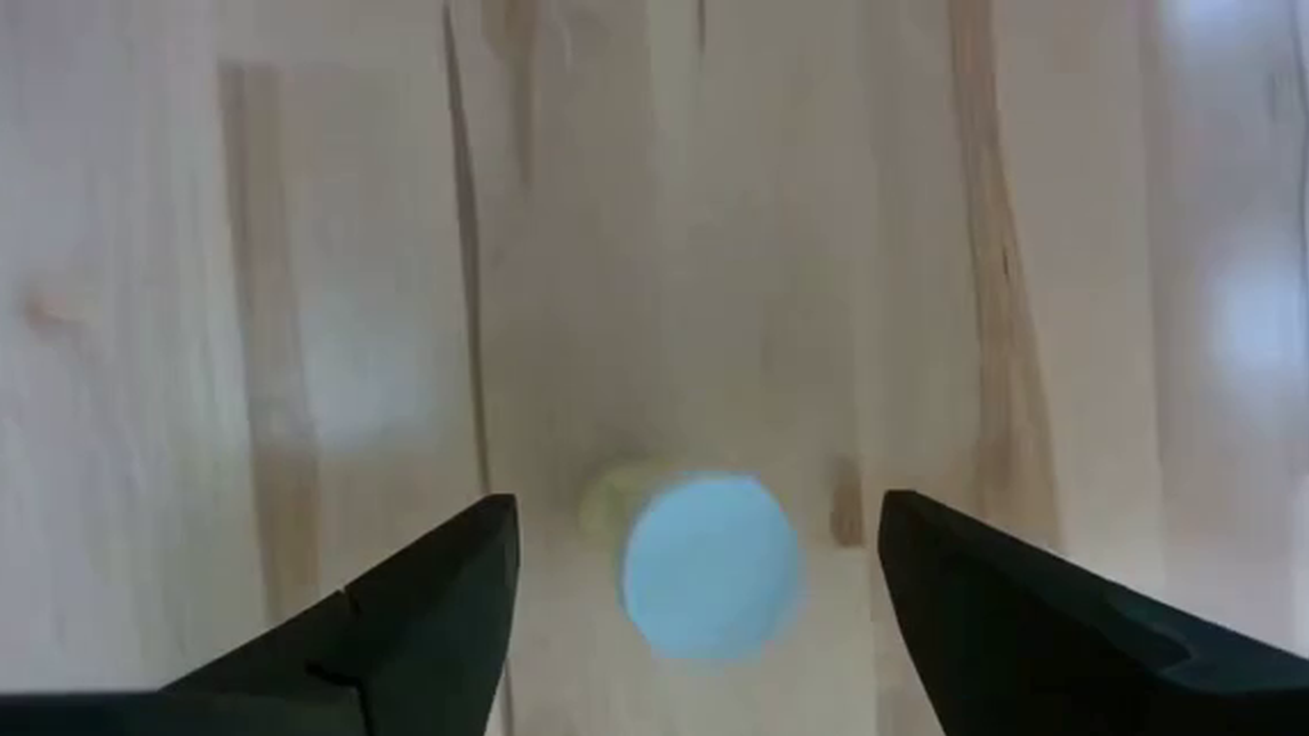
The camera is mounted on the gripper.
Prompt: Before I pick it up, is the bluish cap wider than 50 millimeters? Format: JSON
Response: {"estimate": false}

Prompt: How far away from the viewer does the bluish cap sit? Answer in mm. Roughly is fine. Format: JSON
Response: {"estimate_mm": 104}

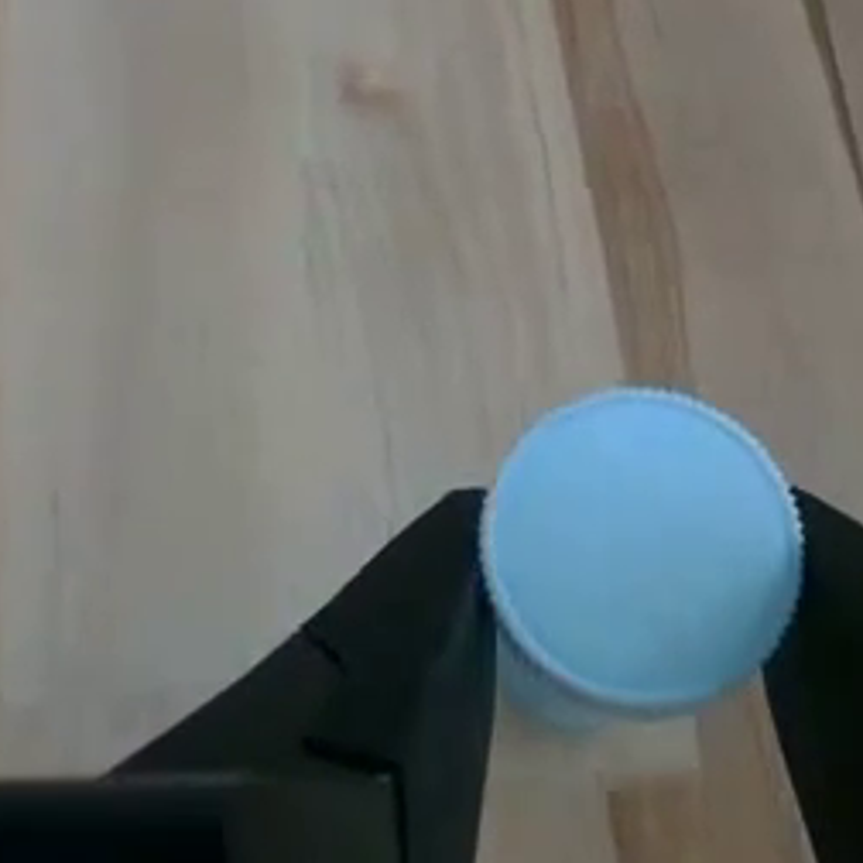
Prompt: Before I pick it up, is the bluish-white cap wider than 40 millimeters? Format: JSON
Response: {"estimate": false}

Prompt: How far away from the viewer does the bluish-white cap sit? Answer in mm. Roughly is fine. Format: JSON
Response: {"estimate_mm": 88}

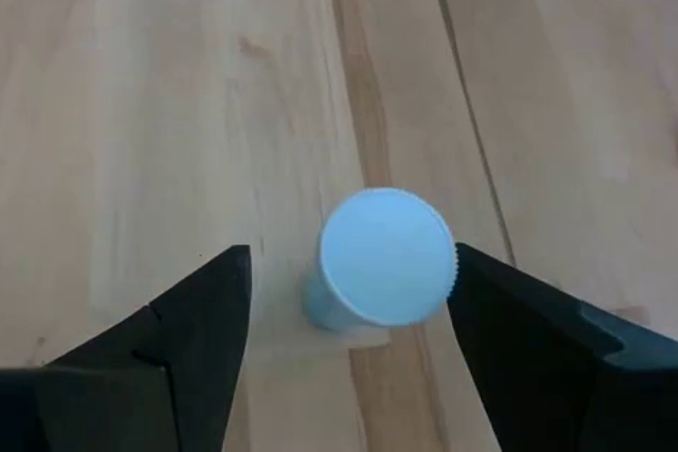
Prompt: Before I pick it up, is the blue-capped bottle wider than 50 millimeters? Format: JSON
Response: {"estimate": false}

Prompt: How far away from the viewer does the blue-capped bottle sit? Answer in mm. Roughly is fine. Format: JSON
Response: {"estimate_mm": 86}

